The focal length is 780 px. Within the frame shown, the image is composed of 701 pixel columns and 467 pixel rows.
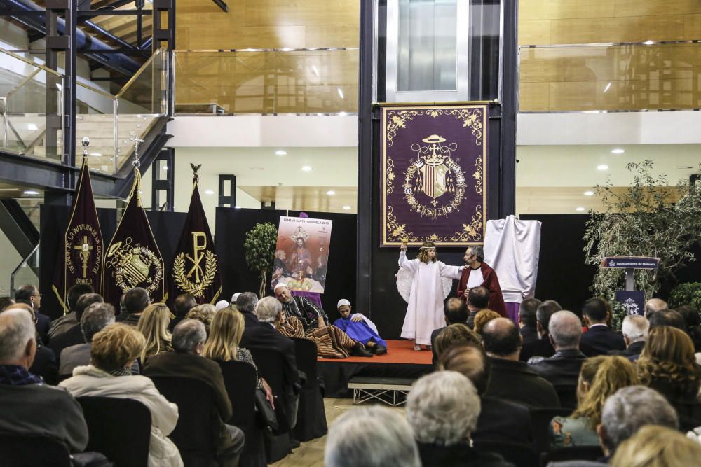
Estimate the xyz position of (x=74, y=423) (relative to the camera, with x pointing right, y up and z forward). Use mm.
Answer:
(-997, -689, 2803)

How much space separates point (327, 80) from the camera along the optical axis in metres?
11.0

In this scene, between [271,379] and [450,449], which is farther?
[271,379]

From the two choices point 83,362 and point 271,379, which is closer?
point 83,362

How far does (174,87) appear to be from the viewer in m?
11.6

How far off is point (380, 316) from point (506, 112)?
10.0ft

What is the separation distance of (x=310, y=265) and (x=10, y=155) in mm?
3715

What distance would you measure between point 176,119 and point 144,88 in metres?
0.63

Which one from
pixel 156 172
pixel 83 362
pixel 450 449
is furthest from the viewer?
pixel 156 172

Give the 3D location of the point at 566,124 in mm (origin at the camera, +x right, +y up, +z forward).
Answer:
(2876, 1459, 10344)

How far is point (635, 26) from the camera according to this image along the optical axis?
1319cm

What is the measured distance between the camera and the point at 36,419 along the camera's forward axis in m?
2.76

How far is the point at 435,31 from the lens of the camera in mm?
10250

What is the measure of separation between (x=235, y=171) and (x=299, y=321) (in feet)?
19.4

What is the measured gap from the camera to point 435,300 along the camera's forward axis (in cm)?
896

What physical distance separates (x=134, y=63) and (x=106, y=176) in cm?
865

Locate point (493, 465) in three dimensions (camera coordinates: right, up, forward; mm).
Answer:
(401, -649, 2168)

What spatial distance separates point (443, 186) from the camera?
32.1ft

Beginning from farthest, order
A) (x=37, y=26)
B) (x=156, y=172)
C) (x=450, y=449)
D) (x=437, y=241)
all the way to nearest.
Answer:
(x=37, y=26), (x=156, y=172), (x=437, y=241), (x=450, y=449)

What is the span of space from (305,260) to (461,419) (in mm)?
7742

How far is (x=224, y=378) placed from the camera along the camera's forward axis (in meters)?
4.17

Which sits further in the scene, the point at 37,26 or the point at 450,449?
the point at 37,26

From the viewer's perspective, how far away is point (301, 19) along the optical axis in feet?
46.9
